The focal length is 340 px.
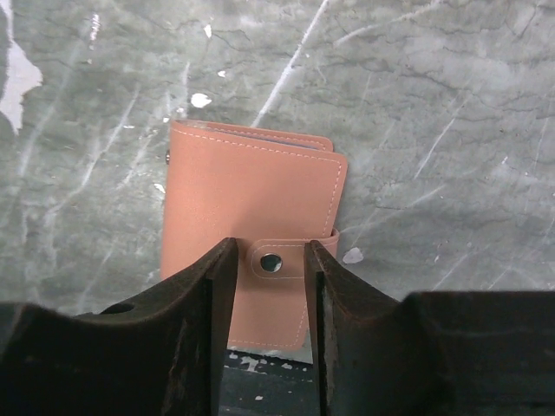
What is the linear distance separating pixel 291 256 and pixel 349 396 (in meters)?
0.09

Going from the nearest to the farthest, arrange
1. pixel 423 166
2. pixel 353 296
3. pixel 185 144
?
pixel 353 296 → pixel 185 144 → pixel 423 166

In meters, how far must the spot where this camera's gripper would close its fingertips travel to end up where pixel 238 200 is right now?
0.03

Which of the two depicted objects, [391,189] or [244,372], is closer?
[391,189]

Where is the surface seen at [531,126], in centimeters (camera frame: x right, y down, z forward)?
(11.3, -3.6, 15.4)

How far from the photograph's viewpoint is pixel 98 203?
169 mm

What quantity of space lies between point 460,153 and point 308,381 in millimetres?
152

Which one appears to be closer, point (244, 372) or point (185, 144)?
point (185, 144)

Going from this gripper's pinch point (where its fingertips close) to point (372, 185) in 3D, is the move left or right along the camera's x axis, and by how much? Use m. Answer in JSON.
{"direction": "right", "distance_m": 0.046}

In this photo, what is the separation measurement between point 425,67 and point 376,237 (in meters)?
0.08

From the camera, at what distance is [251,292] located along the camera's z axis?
161mm

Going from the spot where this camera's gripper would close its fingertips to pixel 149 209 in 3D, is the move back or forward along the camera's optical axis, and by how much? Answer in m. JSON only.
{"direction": "forward", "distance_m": 0.020}

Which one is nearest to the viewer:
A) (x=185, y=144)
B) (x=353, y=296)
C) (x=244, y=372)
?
(x=353, y=296)

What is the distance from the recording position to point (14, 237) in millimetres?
176

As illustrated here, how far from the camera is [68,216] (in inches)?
6.76

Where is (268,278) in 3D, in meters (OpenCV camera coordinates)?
(-0.007, 0.034, 0.157)

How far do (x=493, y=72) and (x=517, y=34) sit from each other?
1.6 centimetres

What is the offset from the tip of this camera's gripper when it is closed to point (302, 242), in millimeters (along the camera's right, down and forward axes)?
(11, -1, 2)

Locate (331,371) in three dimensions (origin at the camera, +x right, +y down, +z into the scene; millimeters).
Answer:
(11, 38, 78)

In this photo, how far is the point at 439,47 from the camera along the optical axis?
144 mm

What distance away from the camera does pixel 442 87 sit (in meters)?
0.15

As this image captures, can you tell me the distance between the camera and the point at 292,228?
151 millimetres

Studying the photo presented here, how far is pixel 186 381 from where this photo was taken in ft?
0.25

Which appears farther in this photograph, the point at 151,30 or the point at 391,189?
the point at 391,189

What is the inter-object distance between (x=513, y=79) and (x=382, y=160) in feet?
0.21

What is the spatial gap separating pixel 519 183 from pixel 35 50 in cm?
23.0

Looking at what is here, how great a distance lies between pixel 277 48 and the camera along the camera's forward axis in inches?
5.72
